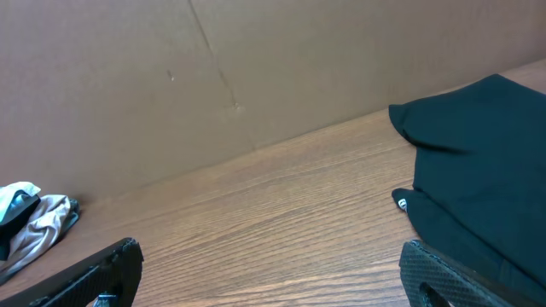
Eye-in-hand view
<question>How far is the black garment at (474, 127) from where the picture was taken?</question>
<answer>399 mm.</answer>
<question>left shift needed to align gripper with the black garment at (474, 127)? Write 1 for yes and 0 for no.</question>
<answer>0</answer>
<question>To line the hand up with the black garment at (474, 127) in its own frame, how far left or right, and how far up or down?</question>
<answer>Right 295 mm; down 61 mm.</answer>
